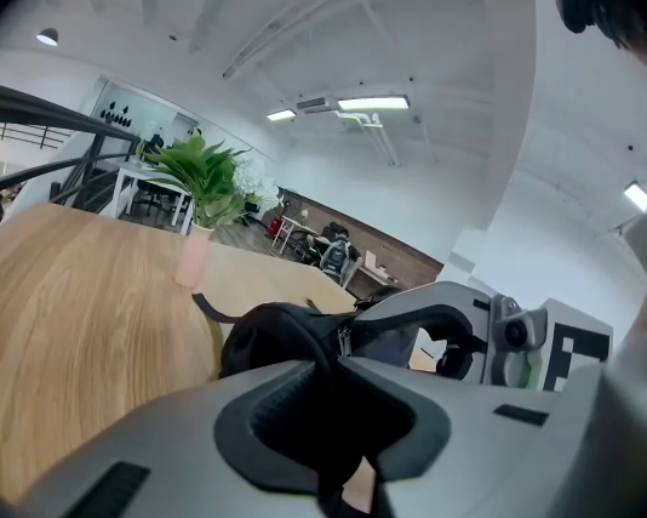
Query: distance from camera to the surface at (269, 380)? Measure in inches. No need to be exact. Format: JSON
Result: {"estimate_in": 3}
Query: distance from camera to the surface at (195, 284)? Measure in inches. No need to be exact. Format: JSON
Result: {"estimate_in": 13}
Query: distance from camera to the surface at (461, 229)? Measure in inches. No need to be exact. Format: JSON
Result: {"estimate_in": 98}
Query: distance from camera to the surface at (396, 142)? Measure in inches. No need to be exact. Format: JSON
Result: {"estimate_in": 123}
